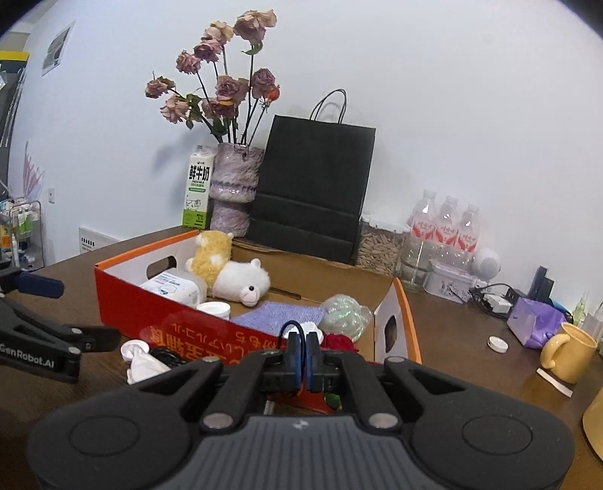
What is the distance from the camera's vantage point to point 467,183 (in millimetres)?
610

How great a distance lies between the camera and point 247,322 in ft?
1.105

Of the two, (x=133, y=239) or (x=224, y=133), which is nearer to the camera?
(x=133, y=239)

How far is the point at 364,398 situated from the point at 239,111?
28.85 inches

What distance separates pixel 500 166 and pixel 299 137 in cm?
53.4

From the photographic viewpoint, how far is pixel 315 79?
0.634 m

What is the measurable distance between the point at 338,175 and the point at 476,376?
0.481m

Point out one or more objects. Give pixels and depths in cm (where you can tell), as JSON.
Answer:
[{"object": "purple pack", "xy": [535, 320], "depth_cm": 38.7}, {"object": "thin black cable", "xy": [288, 328]}, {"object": "plush toy", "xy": [234, 275], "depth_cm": 37.2}, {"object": "yellow mug", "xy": [569, 352]}, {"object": "red cardboard box", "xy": [143, 305], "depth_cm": 23.0}, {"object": "milk carton", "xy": [198, 189], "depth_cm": 70.9}]

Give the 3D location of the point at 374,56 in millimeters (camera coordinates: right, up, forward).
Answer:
(196, 582, 571)

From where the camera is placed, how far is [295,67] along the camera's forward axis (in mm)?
636

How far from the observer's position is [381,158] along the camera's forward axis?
65.6 cm

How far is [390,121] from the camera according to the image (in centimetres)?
62.0

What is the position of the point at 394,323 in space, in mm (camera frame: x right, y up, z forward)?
(107, -60, 310)

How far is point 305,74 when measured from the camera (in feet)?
2.086

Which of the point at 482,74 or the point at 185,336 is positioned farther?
the point at 482,74

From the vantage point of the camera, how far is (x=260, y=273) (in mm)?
387

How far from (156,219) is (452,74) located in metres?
1.047

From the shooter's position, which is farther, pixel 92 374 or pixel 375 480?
pixel 92 374
